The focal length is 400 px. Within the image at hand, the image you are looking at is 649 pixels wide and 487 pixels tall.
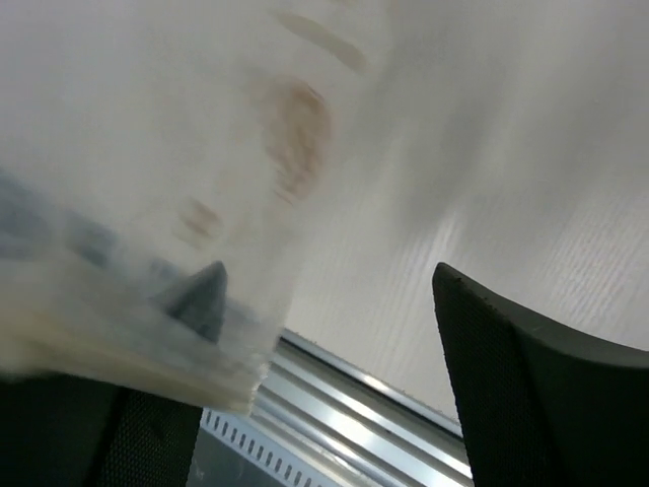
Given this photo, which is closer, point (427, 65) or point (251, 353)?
point (427, 65)

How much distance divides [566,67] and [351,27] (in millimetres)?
162

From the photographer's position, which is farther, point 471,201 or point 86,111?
point 86,111

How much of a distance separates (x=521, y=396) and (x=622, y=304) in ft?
0.813

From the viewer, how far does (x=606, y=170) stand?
0.854ft

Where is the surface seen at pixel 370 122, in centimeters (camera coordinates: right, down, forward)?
(3.4, -9.3, 32.0)

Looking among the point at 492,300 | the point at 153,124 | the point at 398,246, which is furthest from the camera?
the point at 153,124

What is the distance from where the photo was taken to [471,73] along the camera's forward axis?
0.945 feet

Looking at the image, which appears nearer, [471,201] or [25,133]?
[471,201]

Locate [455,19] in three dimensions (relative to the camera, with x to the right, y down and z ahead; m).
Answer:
(0.095, -0.160, 0.288)

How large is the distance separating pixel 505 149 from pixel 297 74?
7.09 inches

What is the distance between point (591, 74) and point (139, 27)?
16.15 inches

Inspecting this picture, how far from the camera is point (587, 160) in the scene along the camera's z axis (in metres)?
0.264

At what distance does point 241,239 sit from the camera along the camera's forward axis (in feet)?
1.229

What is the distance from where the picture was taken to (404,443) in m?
0.338

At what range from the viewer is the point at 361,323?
34.5cm

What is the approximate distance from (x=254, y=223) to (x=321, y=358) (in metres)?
0.144

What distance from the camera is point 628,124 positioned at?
0.832ft

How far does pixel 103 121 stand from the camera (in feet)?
1.402

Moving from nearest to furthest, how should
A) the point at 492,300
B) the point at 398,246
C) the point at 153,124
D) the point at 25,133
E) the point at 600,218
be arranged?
the point at 492,300, the point at 600,218, the point at 398,246, the point at 153,124, the point at 25,133

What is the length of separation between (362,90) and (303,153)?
7.2 centimetres

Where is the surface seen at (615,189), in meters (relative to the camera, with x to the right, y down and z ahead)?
(0.195, -0.030, 0.259)

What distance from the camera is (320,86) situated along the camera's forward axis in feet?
1.066
